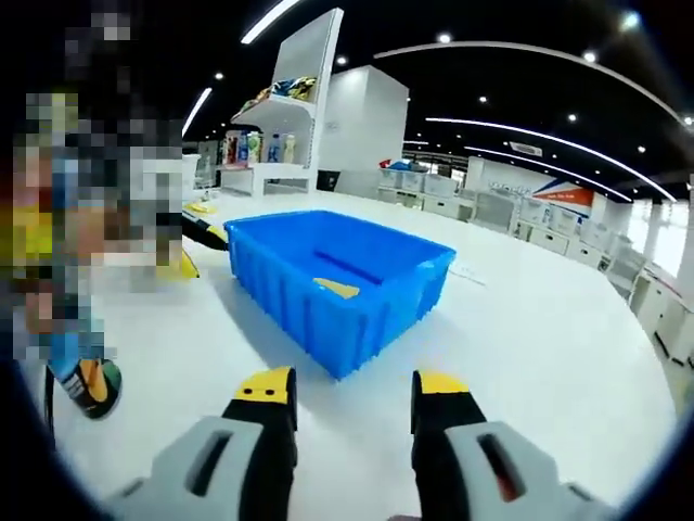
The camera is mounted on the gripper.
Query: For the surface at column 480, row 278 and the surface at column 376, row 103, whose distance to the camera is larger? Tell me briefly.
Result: The surface at column 376, row 103 is farther.
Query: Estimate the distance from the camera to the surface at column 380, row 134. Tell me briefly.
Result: 2.86 meters, roughly.
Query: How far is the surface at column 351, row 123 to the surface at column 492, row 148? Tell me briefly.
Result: They're about 4.66 meters apart.
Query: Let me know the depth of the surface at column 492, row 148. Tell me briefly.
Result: 4.98 meters.
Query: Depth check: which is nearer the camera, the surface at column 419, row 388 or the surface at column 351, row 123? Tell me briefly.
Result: The surface at column 419, row 388 is nearer.
